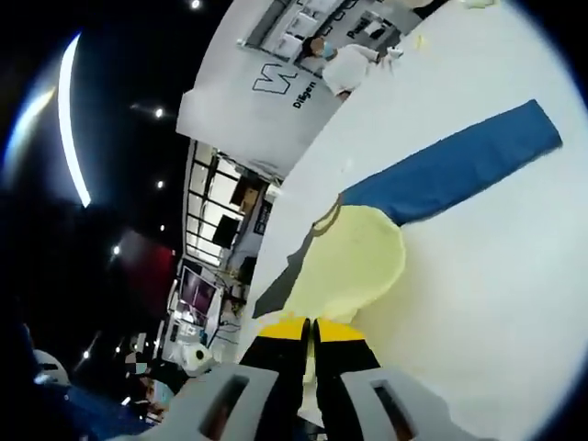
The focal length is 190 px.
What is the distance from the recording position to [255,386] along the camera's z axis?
0.046 m

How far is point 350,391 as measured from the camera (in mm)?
43

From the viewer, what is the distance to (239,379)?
0.050 meters

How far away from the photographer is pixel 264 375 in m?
0.051
